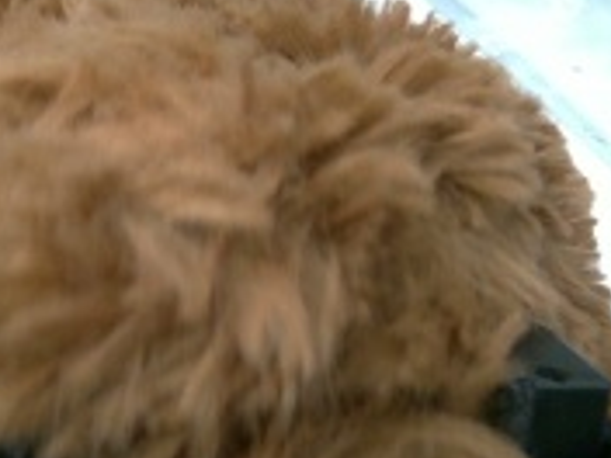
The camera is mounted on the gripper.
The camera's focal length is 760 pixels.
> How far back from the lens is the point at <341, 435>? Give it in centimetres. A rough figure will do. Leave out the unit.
7
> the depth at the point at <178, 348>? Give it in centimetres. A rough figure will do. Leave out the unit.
7
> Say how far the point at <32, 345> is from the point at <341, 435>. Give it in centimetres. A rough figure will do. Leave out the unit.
3
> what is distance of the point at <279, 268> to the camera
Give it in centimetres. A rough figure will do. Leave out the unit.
7
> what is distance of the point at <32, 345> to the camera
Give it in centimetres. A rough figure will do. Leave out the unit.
7
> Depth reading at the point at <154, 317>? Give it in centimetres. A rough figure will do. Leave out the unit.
7
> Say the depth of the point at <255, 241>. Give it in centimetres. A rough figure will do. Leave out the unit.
7
